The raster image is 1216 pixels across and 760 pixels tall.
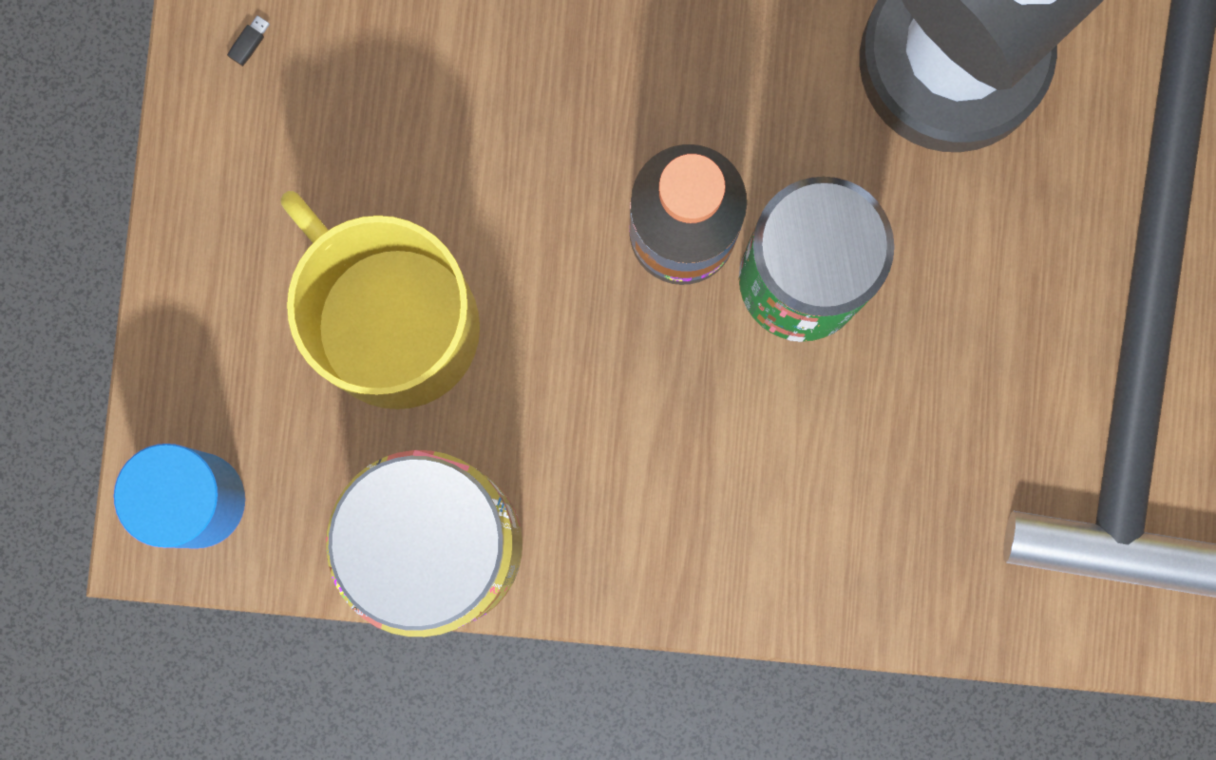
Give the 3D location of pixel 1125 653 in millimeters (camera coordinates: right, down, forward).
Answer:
(267, 141, 1086)

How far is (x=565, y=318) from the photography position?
1101 mm

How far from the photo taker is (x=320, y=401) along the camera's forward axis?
3.601 ft

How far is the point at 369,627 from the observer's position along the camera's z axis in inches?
78.32

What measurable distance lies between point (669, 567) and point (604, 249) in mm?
169

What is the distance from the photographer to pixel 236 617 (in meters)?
1.990

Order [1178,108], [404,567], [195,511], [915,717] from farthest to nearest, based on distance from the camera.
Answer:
[915,717] > [1178,108] > [195,511] > [404,567]

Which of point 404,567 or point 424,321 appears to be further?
point 424,321

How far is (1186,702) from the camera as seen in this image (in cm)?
198.2

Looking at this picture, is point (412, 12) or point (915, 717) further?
point (915, 717)

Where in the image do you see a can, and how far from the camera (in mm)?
[815,258], 980 mm

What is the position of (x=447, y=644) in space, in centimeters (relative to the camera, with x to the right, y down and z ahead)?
(-15.1, 25.0, 198.8)

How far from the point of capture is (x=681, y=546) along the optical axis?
3.579 feet

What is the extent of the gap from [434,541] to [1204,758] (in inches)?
48.77

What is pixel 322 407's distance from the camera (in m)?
1.097

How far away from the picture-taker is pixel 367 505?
37.59 inches

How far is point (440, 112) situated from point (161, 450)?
23.6 centimetres

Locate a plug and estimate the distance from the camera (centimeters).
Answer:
[248,41], 110.7 centimeters

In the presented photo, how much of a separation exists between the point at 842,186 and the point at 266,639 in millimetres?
1144
